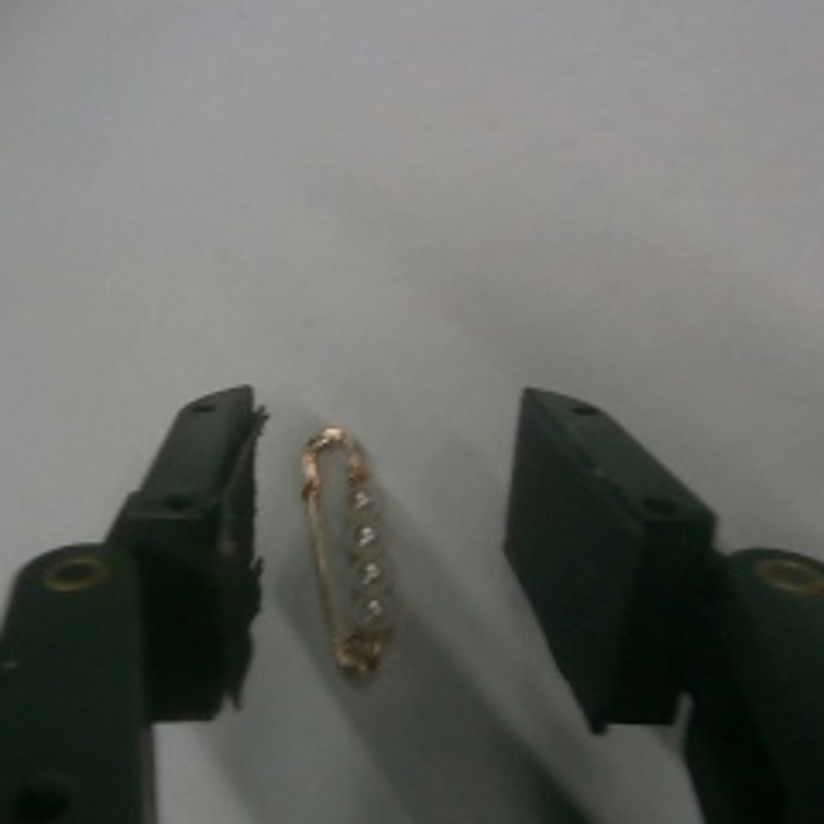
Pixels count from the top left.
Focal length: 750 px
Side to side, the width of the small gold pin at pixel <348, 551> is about 12 mm.
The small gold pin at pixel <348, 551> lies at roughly 119 mm from the camera.
